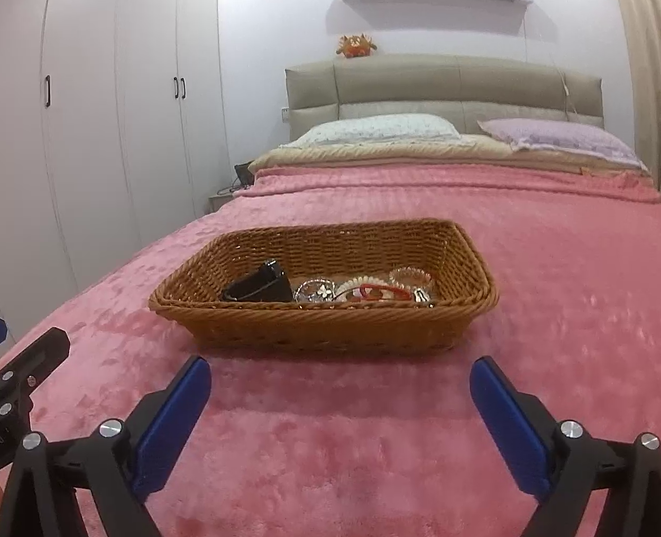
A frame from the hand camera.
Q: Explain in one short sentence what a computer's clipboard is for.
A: It temporarily holds copied or cut data so it can be pasted elsewhere.
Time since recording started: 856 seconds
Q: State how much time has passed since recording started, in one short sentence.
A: 856 seconds have passed since recording started.
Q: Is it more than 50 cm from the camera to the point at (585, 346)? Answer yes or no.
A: No.
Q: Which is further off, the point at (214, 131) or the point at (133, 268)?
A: The farther one is the point at (214, 131).
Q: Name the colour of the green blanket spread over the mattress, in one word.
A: Pink
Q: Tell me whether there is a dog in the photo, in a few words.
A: No, there isn't a dog.
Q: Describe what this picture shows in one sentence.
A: A wicker basket holding bracelets and a black item sits on a bed with a pink cover, with pillows, a padded headboard and white wardrobes behind it and gripper fingers in front.
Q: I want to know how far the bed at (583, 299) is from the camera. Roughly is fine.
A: Its depth is about 28 cm.
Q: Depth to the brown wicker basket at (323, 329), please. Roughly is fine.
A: 23 cm or so.
